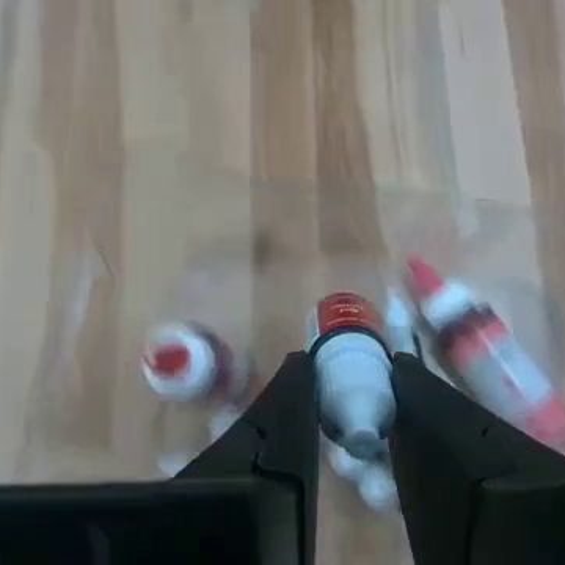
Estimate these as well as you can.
Operator: Is pulling the white cap at pixel <179, 355> to the left in the photo a way to move it away from the pink-capped bottle at pixel <507, 382>?
A: yes
B: no
Robot: A
Operator: If a scanner read the photo column by column starting from the left, which would it reach first: the pink-capped bottle at pixel <507, 382> or the white cap at pixel <179, 355>?
A: the white cap
B: the pink-capped bottle
Robot: A
Operator: If I push the red cap at pixel <427, 281> from its right side, will it move toward the centre or away from the centre of the photo?
A: away from the centre
B: toward the centre
Robot: B
